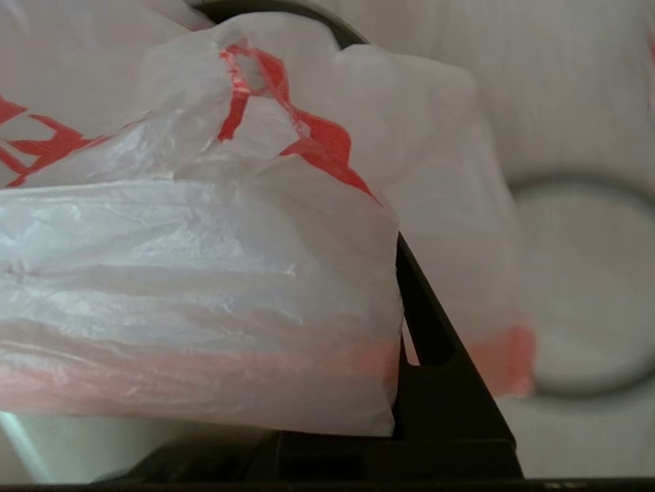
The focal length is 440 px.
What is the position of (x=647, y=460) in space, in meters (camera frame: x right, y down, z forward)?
(0.339, 0.226, 0.450)

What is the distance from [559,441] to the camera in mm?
486

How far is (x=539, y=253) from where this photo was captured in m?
0.436

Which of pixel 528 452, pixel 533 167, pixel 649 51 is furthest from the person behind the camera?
pixel 528 452

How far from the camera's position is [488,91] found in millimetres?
408

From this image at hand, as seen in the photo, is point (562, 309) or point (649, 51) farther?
point (562, 309)

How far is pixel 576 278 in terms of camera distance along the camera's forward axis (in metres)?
0.427

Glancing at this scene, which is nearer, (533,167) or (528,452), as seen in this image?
(533,167)

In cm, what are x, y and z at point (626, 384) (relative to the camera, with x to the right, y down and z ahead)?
(30.6, 14.1, 43.6)

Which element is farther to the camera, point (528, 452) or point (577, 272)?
point (528, 452)

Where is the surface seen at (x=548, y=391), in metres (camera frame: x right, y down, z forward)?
(0.245, 0.161, 0.473)

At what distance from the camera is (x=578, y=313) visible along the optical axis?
43.6 centimetres

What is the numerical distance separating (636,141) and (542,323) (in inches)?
7.72

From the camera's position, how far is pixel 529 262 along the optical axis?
1.457 feet

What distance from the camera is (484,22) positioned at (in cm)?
39.1

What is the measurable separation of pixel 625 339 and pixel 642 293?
5.1 centimetres

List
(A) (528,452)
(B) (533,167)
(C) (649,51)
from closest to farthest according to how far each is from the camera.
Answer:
(C) (649,51)
(B) (533,167)
(A) (528,452)

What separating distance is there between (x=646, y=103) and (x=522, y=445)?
1.273ft

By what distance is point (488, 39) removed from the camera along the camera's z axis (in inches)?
15.51

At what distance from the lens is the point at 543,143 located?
403 millimetres

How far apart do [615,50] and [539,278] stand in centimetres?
21.5

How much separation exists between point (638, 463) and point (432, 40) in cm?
49.0

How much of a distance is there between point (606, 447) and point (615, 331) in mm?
141
